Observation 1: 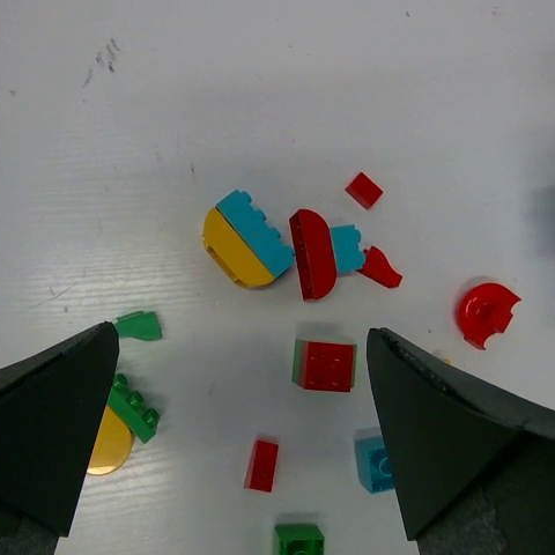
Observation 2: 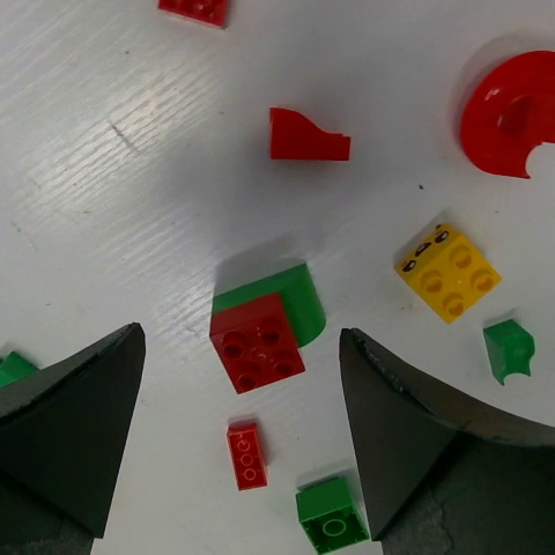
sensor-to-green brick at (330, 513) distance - 25.3 cm
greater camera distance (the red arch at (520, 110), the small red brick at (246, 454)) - the small red brick
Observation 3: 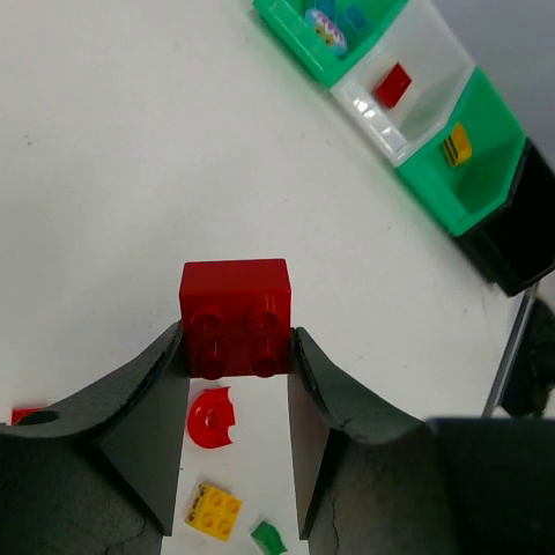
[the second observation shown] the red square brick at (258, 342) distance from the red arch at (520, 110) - 14.0 cm
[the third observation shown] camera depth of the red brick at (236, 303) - 12.7 cm
